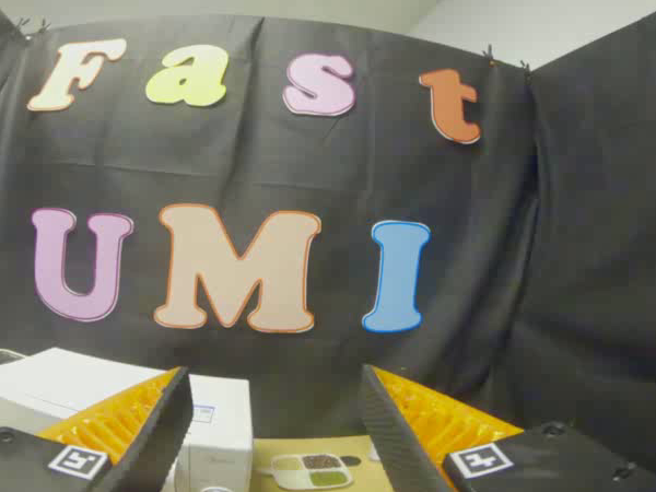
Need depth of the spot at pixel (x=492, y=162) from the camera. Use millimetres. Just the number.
944
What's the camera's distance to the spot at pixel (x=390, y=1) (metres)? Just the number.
1.727
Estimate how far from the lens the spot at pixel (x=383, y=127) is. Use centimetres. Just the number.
87.8
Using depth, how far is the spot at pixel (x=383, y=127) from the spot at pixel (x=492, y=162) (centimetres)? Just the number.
36.2
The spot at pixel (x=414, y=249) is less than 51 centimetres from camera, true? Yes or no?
no
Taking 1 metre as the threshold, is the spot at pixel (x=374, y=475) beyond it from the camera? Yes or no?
no
